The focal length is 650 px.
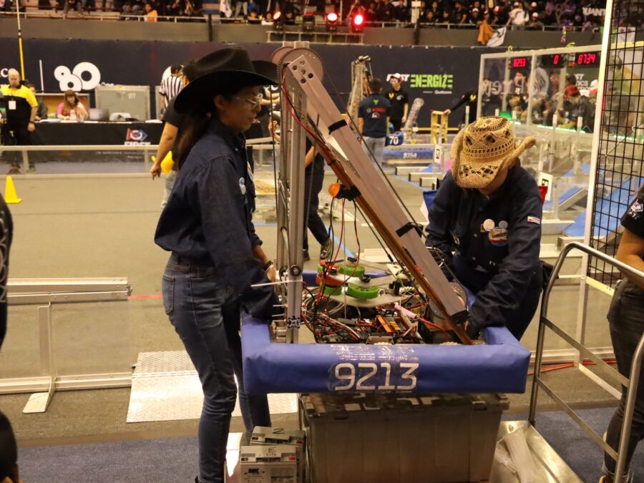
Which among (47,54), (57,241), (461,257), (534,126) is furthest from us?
(47,54)

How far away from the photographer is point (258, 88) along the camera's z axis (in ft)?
7.69

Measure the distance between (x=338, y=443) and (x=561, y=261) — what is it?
1242mm

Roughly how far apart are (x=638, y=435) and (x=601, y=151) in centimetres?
199

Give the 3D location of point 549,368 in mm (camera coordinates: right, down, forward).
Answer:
(1469, 824, 4243)

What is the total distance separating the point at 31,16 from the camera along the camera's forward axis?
1809 cm

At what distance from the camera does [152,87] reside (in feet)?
54.6

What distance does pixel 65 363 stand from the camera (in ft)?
12.8

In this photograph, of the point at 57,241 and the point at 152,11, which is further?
the point at 152,11

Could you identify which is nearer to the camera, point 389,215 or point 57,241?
point 389,215

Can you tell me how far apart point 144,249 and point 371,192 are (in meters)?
5.09

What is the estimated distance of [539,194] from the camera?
254cm

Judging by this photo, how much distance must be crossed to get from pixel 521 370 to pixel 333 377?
0.59m

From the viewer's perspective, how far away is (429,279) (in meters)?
2.12

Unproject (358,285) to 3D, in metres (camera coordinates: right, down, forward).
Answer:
(0.14, 0.17, 2.51)

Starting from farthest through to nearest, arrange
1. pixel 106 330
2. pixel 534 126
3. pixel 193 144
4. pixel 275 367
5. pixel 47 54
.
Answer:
pixel 47 54 > pixel 534 126 > pixel 106 330 > pixel 193 144 > pixel 275 367

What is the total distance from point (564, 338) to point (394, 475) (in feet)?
3.40

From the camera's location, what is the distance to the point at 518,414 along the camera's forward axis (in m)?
3.66

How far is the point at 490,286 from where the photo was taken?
7.77 ft

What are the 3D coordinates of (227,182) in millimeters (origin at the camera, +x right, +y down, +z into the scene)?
(-320, -200, 2174)

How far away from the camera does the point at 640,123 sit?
4818 mm

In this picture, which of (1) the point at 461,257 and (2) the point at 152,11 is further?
(2) the point at 152,11

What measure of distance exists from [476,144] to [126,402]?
2.45 m
